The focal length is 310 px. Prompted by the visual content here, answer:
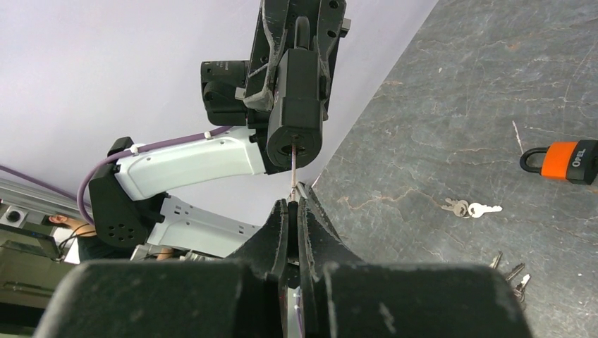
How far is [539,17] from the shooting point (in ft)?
1.449

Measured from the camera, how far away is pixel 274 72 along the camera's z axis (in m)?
0.183

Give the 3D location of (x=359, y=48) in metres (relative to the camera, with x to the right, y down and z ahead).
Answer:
(0.151, -0.296, 0.736)

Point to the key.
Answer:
(293, 169)

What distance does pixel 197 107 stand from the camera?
0.702 meters

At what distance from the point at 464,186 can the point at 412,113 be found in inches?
7.97

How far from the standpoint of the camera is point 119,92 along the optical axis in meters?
0.648

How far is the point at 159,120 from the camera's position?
69.4 centimetres

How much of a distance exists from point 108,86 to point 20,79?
15.4 cm

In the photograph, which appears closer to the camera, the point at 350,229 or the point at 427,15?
the point at 350,229

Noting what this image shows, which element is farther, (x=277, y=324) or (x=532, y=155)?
(x=532, y=155)

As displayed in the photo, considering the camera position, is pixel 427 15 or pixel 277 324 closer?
pixel 277 324

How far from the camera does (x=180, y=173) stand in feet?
1.247

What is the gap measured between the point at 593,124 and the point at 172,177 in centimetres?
49.2

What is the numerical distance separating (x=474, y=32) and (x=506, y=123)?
0.217 m

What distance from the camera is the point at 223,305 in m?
0.031

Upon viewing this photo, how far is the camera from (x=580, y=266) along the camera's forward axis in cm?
30.0

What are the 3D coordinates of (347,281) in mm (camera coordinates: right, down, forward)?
(5, 12, 33)
